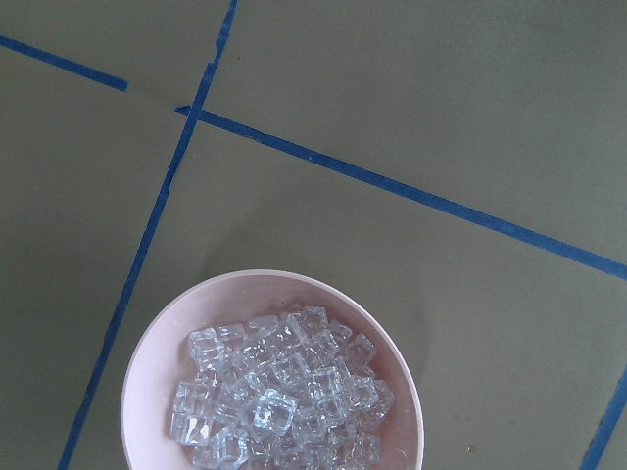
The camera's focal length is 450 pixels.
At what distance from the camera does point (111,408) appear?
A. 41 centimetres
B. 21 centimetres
A. 41 centimetres

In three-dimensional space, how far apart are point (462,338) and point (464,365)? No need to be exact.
2 centimetres

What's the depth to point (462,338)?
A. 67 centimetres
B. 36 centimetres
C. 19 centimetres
B. 36 centimetres

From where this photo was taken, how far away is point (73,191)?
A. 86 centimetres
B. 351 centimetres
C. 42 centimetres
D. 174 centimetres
C. 42 centimetres

